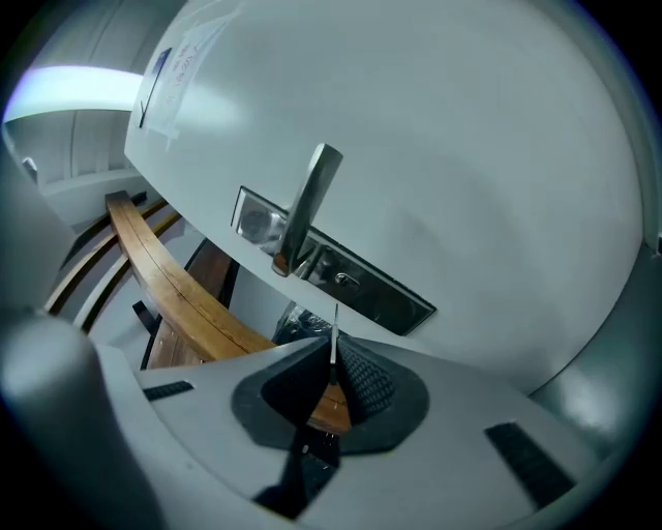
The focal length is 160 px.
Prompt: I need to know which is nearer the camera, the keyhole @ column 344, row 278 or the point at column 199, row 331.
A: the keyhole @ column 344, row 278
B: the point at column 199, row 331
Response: A

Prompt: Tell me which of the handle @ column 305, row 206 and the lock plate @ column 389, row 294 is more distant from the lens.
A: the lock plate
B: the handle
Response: A

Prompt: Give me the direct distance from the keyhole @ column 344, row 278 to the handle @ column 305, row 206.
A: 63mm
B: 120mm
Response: B

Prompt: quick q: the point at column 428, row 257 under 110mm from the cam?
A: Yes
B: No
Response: B

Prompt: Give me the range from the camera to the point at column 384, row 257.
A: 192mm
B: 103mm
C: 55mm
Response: A

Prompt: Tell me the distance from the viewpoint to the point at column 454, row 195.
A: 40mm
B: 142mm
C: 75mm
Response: B

